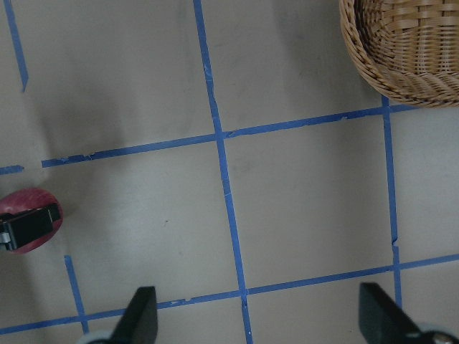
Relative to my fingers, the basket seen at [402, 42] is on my right.
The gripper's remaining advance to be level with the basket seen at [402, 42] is 30.1 centimetres.
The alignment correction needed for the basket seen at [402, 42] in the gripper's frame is 21.3 centimetres to the right and 19.6 centimetres up.
